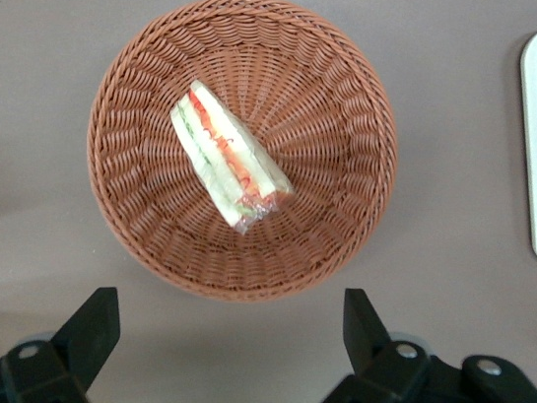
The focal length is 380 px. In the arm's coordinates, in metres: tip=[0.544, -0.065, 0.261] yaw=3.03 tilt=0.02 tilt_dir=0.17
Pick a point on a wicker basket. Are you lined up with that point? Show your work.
Wicker basket: pixel (340, 77)
Spot straight below the gripper: (249, 212)
Error right in the image ≈ 0.083 m
Error up in the image ≈ 0.105 m
Image right, in the arm's axes = (cos(yaw), sin(yaw)) = (cos(3.03), sin(3.03)) = (-0.994, 0.111)
Image up, in the arm's axes = (-sin(yaw), cos(yaw)) = (-0.111, -0.994)
Move = error right · image right + error up · image up = 0.083 · (-0.994, 0.111) + 0.105 · (-0.111, -0.994) = (-0.094, -0.095) m
Goal = tip + move = (0.544, -0.065) + (-0.094, -0.095) = (0.450, -0.160) m
Length of the move = √((-0.094)² + (-0.095)²) = 0.134 m
Lined up (within 0.02 m)? 0.134 ≥ 0.02, so no
